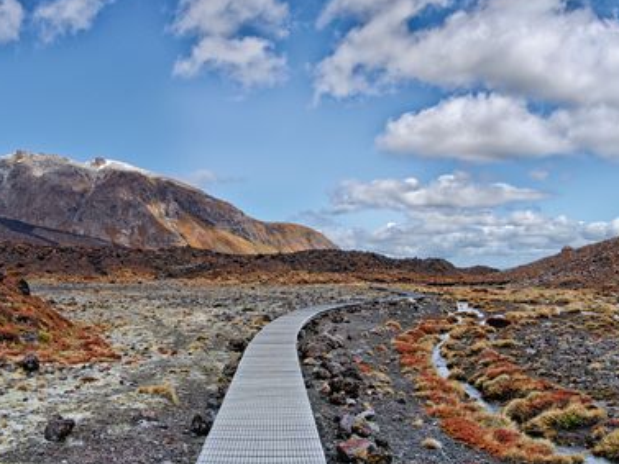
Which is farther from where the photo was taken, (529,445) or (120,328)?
(120,328)

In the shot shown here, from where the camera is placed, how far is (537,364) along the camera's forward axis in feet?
91.8

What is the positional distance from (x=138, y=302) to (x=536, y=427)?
4090 cm

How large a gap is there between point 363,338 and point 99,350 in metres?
14.0

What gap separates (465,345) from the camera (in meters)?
35.1

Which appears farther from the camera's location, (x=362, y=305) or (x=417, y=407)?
(x=362, y=305)

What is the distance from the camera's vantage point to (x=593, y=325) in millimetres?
37878

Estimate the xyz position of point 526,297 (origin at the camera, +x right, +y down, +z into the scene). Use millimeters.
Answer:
(18497, 5595, 64685)

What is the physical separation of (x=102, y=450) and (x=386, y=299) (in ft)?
157

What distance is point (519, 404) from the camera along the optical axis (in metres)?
21.5

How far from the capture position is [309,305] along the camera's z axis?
5482 cm

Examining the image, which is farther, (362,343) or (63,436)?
(362,343)

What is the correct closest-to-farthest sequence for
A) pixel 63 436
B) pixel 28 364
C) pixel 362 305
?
pixel 63 436, pixel 28 364, pixel 362 305

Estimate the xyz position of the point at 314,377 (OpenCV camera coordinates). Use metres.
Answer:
(0.15, 4.88, 25.22)

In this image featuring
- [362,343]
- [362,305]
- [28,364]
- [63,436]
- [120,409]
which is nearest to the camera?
[63,436]

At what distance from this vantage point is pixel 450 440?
723 inches

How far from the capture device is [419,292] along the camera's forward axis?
77482 mm

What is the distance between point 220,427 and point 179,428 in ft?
5.92

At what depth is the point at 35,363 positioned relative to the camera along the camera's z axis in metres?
23.5

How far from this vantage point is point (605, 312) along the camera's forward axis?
44.8 metres

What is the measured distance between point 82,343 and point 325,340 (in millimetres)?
11184

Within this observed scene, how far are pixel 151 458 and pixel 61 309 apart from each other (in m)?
30.7

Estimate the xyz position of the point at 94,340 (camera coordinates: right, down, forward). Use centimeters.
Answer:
(-875, 439, 3055)
